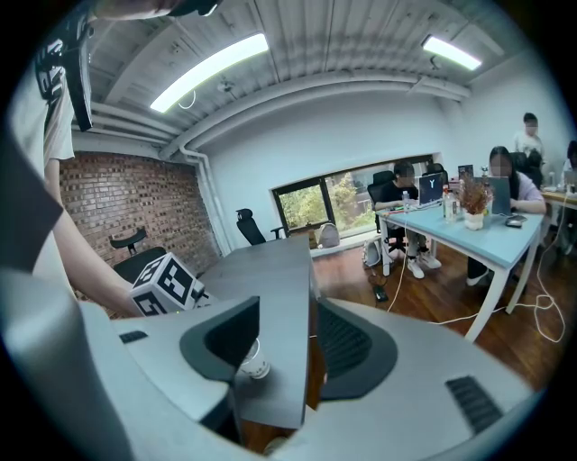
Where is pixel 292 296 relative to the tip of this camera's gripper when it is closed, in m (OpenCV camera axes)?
(0.016, 0.193, 0.352)

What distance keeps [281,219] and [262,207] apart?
405 millimetres

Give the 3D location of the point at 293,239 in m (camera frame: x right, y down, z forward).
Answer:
(0.029, 0.091, 1.155)

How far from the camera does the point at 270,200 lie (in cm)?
227.2

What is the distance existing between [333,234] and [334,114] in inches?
80.21

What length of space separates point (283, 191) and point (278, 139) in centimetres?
89.0

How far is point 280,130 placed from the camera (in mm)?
1956

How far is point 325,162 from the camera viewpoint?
6.687ft

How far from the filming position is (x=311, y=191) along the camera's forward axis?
7.624 feet

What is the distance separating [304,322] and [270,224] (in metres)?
2.122

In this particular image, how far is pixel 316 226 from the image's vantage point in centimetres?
239.6

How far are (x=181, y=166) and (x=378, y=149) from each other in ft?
11.308

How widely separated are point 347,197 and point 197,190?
2.797 m

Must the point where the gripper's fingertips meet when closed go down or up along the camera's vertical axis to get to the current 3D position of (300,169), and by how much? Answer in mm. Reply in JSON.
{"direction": "up", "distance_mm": 1007}

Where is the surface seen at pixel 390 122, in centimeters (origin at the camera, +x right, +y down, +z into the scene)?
(178.8, -187.9, 172.1)

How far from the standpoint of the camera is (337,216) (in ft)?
7.789

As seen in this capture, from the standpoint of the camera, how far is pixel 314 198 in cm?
235.2

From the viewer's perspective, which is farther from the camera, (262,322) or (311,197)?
(311,197)

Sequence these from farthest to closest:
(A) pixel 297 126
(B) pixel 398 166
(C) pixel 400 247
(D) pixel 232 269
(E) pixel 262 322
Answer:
1. (A) pixel 297 126
2. (C) pixel 400 247
3. (B) pixel 398 166
4. (D) pixel 232 269
5. (E) pixel 262 322

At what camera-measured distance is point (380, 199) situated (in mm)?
1368

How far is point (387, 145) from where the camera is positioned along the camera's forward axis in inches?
72.65

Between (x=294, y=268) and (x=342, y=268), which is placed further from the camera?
(x=342, y=268)

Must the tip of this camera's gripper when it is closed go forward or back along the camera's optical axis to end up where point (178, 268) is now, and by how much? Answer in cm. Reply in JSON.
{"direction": "forward", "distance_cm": 6.1}

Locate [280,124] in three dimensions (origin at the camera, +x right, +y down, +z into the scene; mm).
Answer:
(-153, -1718, 1930)

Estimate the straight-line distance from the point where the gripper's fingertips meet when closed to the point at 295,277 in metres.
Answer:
0.499

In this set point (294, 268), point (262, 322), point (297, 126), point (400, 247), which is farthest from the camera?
point (297, 126)
